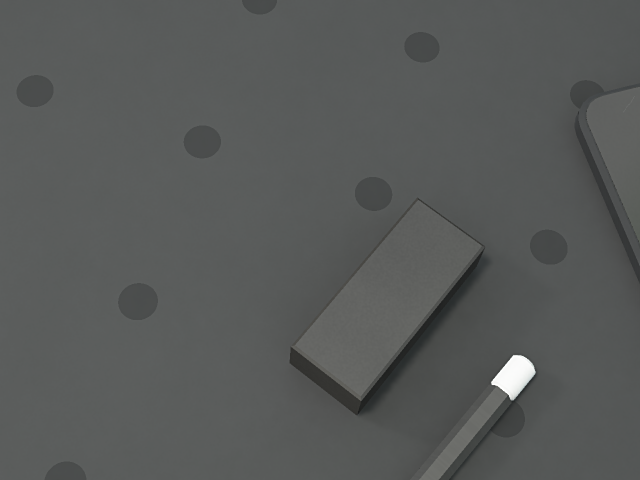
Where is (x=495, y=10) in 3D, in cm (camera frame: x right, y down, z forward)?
(5.7, -7.5, 38.6)

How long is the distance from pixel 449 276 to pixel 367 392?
41 mm

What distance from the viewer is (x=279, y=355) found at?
1.106 feet

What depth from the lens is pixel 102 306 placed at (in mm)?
341

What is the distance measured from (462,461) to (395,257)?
59mm

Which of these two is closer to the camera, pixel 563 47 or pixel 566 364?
pixel 566 364

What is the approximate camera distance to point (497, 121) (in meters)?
0.37

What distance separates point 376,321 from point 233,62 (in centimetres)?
10.2

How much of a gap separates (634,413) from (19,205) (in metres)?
0.19

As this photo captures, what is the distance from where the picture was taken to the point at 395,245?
0.33 m

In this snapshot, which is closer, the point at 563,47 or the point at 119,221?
the point at 119,221

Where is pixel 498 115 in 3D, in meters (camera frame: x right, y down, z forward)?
(0.056, -0.039, 0.371)

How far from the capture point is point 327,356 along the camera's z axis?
320mm

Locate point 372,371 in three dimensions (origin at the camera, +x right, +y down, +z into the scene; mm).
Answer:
(14, 35, 319)

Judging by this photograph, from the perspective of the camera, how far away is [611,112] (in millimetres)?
364

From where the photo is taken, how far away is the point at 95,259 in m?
0.35

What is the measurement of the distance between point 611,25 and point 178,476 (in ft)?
0.65

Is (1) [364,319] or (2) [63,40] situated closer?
(1) [364,319]

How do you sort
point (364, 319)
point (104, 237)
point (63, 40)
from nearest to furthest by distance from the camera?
point (364, 319), point (104, 237), point (63, 40)

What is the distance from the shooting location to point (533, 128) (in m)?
0.37

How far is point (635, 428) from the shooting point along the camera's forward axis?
1.095 feet

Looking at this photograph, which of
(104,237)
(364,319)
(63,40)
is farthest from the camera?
(63,40)

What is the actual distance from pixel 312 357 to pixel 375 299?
2.4cm
